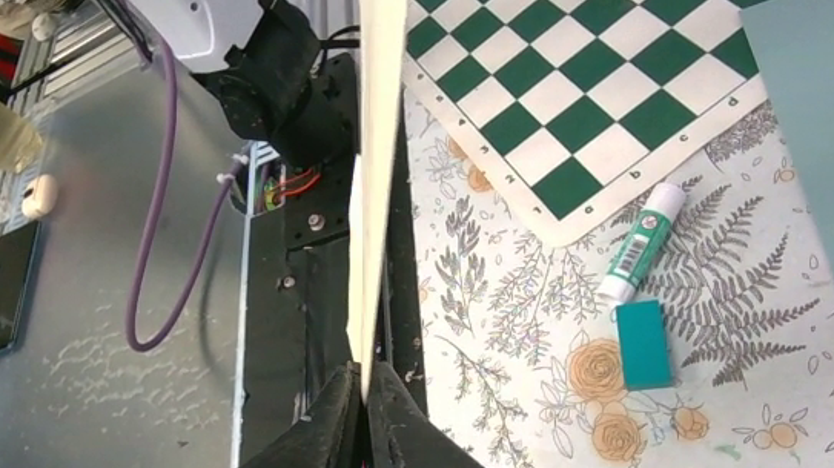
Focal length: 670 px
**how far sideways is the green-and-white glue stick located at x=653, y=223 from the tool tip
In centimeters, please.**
17 cm to the right

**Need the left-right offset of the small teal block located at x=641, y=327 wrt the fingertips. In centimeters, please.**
16 cm to the right

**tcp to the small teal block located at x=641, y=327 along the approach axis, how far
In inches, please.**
6 in

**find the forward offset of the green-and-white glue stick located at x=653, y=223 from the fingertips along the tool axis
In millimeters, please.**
208 mm

